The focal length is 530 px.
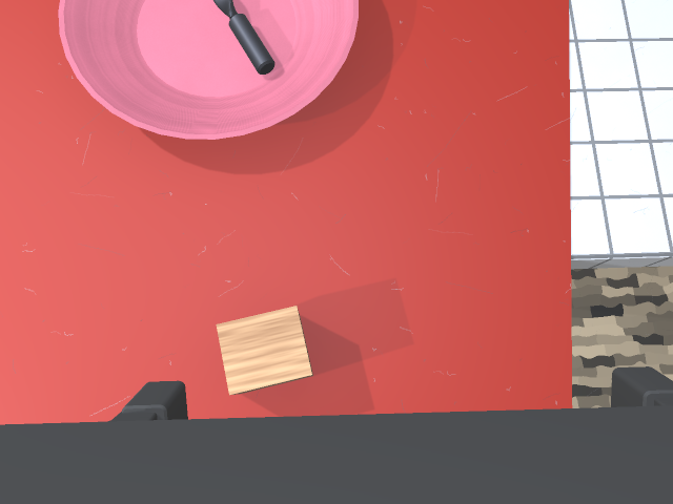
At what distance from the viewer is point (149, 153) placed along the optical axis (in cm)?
30.7

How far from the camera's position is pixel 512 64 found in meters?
0.33

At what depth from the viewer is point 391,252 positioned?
296 mm

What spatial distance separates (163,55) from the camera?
0.32 meters

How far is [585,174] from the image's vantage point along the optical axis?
0.31 metres

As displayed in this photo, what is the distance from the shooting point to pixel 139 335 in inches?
11.09

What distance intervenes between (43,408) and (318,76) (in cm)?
22.9

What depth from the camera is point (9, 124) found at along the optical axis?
0.31 metres

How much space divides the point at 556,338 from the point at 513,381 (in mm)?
34

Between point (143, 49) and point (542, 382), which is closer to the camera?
point (542, 382)

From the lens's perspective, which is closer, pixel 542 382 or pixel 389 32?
pixel 542 382

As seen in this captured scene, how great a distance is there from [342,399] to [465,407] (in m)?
0.06

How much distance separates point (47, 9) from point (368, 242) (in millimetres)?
246

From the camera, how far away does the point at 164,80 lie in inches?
12.37

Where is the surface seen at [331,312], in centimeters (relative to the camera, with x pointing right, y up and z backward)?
(-0.3, -3.3, -28.7)

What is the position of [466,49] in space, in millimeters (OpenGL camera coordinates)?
(80, 125, -329)

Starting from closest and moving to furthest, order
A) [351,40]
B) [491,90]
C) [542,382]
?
[542,382], [351,40], [491,90]
